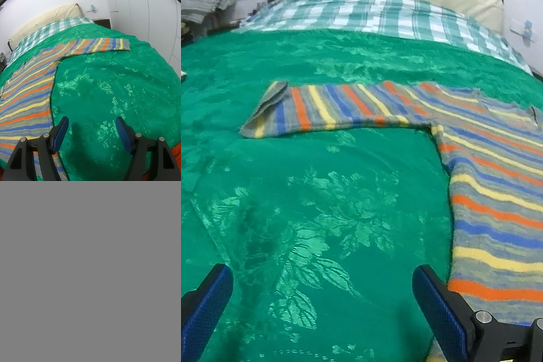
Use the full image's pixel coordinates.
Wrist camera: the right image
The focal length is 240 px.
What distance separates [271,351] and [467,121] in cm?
36.3

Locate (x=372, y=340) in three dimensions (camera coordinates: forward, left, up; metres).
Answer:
(0.122, -0.011, -0.096)

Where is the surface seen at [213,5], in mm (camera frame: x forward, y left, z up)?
(1262, 1088, 1473)

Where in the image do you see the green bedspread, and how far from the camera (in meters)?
[285, 195], 0.196 meters

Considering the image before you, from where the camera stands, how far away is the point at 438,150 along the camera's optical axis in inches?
10.75

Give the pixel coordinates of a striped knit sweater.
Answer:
(534, 215)

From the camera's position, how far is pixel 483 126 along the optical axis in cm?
33.4

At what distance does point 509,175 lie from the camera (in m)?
0.254

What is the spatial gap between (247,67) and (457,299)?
543mm

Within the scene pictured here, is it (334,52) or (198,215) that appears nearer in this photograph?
(198,215)

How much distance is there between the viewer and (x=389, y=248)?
0.172m

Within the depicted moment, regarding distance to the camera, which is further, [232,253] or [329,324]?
[232,253]

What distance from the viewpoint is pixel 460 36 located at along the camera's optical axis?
1.056 m

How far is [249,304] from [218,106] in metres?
0.305

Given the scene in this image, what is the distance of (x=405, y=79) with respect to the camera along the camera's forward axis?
42.8cm

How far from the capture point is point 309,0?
1229mm

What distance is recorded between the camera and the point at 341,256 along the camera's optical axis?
162 mm

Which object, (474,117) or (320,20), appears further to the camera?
(320,20)

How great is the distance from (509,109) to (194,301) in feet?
1.725

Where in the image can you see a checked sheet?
(374, 17)
